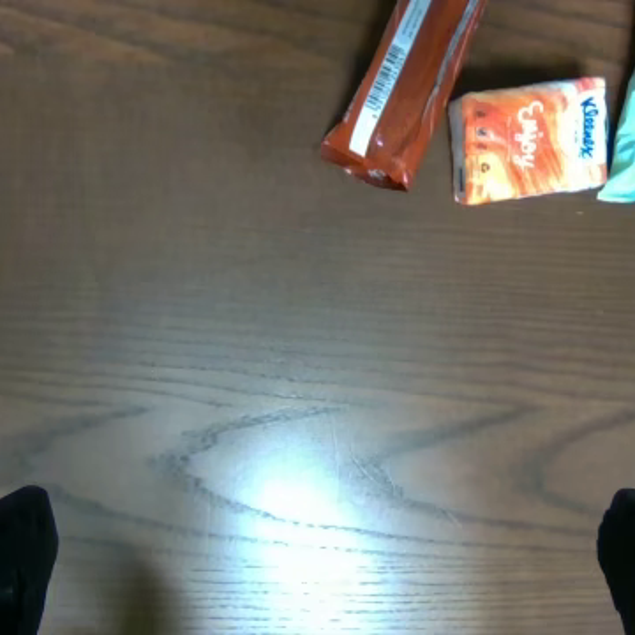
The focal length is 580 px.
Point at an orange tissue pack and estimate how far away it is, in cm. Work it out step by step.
Pixel: (526, 131)
Edge pixels: (454, 151), (605, 131)
Size in the image = sqrt((605 - 454)^2 + (151 - 131)^2) = 152 px
True size: about 7.6 cm
Distance from the camera = focal length * true size / size in the image = 580 * 7.6 / 152 = 29.0 cm
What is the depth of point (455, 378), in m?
0.327
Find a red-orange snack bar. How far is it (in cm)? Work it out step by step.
Pixel: (374, 143)
Edge pixels: (371, 67), (447, 100)
Size in the image = sqrt((447 - 371)^2 + (100 - 67)^2) = 83 px
True size: about 4.0 cm
Distance from the camera = focal length * true size / size in the image = 580 * 4.0 / 83 = 28.0 cm
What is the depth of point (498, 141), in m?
0.278
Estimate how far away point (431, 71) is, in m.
0.274
